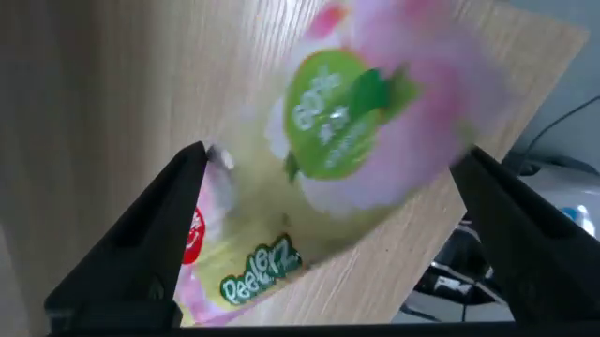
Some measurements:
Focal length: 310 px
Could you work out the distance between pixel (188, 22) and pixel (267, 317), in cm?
In the real scene, pixel (188, 22) and pixel (267, 317) are separated by 30.4 centimeters, point to point.
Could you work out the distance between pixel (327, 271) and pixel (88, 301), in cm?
In the real scene, pixel (327, 271) and pixel (88, 301) are separated by 25.0 centimeters, point to point.
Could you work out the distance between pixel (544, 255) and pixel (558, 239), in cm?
In the real scene, pixel (544, 255) and pixel (558, 239) are separated by 0.7 centimeters, point to point.
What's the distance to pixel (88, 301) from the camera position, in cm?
The distance between the lens and pixel (88, 301) is 6.2 centimeters.
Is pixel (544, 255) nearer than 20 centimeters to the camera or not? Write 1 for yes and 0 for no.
1
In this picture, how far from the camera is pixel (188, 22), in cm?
Seen from the camera, pixel (188, 22) lies at a depth of 23.5 centimeters.
